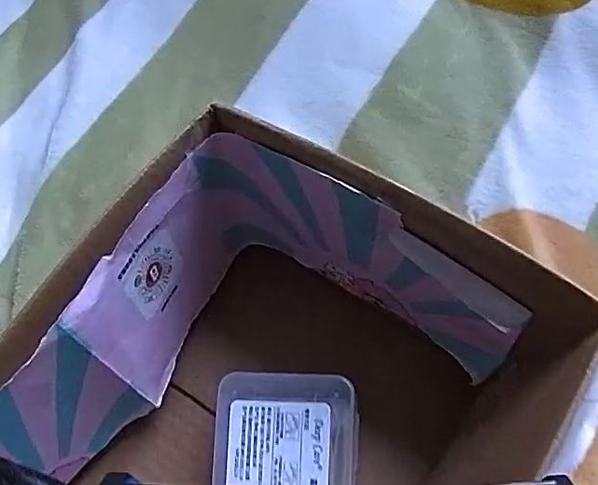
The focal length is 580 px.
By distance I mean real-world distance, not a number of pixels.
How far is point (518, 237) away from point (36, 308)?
222mm

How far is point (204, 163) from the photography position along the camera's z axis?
8.79 inches

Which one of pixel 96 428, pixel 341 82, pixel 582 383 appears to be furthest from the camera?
pixel 341 82

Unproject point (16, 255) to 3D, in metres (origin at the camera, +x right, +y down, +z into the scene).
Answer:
(-0.162, 0.002, 0.299)

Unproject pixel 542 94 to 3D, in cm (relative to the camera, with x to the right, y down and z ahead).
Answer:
(13.7, -8.9, 30.0)

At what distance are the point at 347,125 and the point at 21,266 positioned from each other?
0.641 feet

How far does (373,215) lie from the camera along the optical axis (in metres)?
0.202

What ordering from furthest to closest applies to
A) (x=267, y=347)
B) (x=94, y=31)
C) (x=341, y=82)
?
(x=94, y=31) > (x=341, y=82) > (x=267, y=347)

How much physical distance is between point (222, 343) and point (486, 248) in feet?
0.454

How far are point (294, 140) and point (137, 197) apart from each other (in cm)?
6.0

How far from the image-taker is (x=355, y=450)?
230 mm

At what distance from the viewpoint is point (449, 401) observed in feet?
0.795

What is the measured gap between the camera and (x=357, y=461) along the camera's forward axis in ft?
0.752

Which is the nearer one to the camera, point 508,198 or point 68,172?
point 508,198

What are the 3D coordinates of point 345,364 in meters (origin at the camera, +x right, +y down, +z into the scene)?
(0.021, 0.055, 0.256)

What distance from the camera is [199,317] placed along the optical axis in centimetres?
27.3

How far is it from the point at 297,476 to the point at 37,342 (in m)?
0.111

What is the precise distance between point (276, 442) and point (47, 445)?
96 mm

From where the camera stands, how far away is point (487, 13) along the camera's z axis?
0.319m

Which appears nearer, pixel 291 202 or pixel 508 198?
pixel 291 202

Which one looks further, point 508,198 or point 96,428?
point 508,198

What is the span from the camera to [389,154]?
297mm

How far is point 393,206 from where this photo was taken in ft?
0.635
